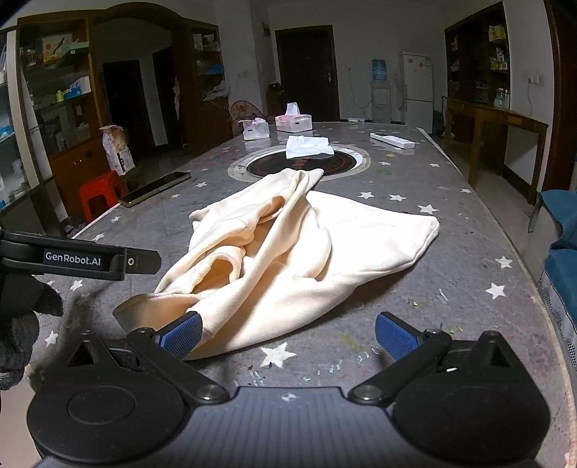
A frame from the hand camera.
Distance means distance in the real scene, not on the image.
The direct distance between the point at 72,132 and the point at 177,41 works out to 2.27 m.
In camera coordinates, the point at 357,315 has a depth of 0.20 m.
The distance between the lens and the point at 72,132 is 1.58 m.
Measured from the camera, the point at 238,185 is 0.47 m away.
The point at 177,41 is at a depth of 2.70 m.
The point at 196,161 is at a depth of 0.69 m.
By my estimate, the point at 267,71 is 3.86 m from the camera.
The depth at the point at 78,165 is 1.58 m.
